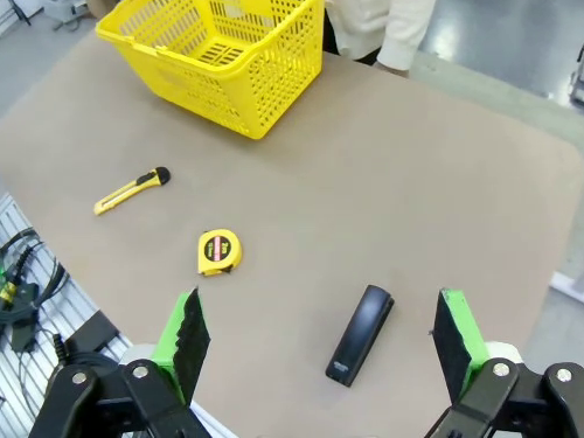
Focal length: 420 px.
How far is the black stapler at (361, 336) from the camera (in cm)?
45.9
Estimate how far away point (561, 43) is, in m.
2.03
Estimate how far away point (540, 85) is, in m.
1.86
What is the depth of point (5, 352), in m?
0.65
